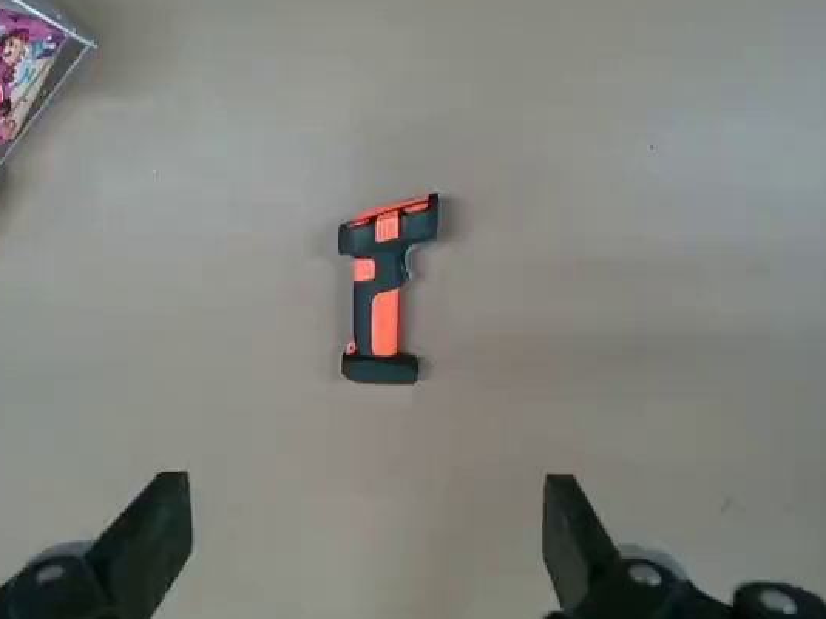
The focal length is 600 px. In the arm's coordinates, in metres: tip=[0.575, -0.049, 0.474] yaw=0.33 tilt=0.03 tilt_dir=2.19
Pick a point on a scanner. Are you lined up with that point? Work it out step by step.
Scanner: pixel (383, 286)
Where the gripper would land: (406, 292)
Gap right in the image ≈ -0.021 m
Gap up in the image ≈ 0.010 m
Image right, in the arm's axes = (cos(yaw), sin(yaw)) = (cos(0.33), sin(0.33)) = (0.946, 0.324)
Image up, in the arm's axes = (-sin(yaw), cos(yaw)) = (-0.324, 0.946)
Move = gap right × image right + gap up × image up = -0.021 × (0.946, 0.324) + 0.010 × (-0.324, 0.946) = (-0.023, 0.003) m
New position = tip + move = (0.575, -0.049) + (-0.023, 0.003) = (0.552, -0.046) m
Length of the move = √((-0.023)² + 0.003²) = 0.023 m
Lined up (within 0.02 m)? 0.023 ≥ 0.02, so no
